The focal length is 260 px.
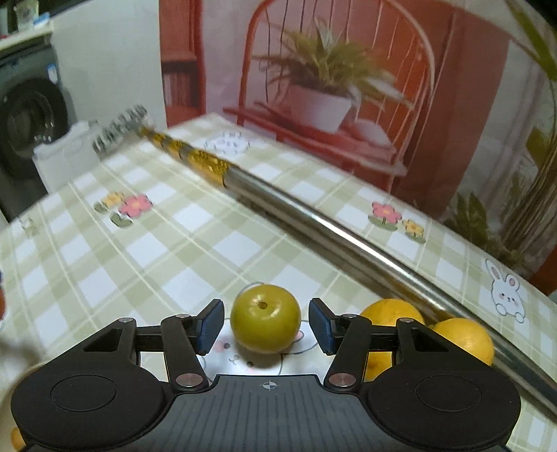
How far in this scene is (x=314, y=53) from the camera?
0.41 m

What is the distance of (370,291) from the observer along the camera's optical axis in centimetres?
22.0

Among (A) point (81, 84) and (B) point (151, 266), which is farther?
(A) point (81, 84)

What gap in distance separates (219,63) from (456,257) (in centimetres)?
65.2

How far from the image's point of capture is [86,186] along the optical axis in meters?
0.30

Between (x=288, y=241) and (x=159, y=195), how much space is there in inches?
6.54

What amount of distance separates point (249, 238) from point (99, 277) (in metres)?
0.15

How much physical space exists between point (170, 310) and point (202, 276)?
0.04 metres

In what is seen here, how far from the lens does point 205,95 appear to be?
0.62 metres

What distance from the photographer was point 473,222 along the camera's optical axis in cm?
42.4

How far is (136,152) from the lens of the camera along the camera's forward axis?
0.37 m

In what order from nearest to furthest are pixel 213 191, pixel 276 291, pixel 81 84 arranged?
pixel 276 291 < pixel 213 191 < pixel 81 84

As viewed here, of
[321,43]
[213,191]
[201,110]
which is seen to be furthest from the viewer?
[201,110]

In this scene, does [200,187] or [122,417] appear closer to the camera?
[122,417]

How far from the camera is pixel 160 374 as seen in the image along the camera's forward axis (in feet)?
0.51

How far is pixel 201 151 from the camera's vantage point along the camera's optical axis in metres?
0.32

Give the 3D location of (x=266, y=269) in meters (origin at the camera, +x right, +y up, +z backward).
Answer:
(-0.002, -0.023, -0.231)

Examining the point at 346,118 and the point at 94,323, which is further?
the point at 346,118

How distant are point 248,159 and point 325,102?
25.3 centimetres

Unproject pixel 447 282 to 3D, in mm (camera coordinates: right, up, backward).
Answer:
(195, -42, -233)

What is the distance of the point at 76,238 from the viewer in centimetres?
23.7

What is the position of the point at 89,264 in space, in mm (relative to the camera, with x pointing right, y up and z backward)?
(-180, -21, -217)

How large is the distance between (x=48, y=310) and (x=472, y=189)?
676mm
